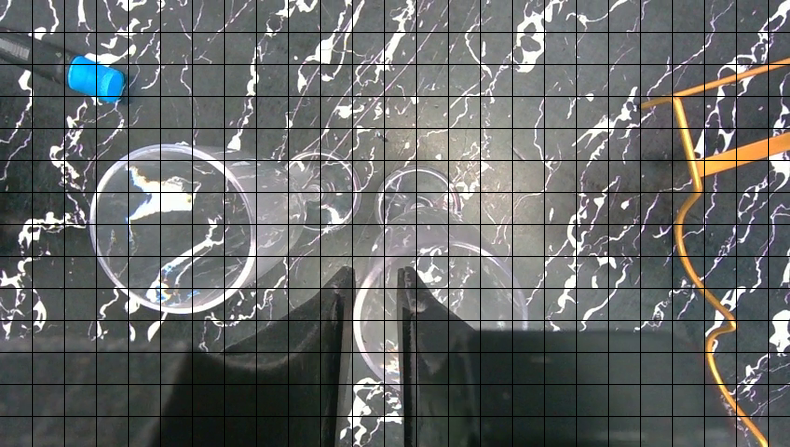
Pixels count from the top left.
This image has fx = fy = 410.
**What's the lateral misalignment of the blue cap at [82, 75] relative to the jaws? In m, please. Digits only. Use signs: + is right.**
-0.230

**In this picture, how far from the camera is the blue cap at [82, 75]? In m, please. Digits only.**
0.308

